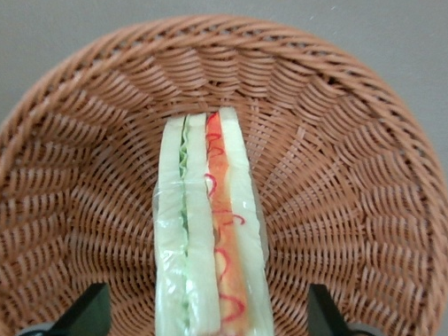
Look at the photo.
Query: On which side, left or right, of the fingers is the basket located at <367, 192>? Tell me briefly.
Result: Hmm, right.
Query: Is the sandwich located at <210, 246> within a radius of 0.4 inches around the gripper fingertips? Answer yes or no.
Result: No.
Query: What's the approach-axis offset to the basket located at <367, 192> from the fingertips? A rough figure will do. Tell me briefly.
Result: 3 inches ahead.
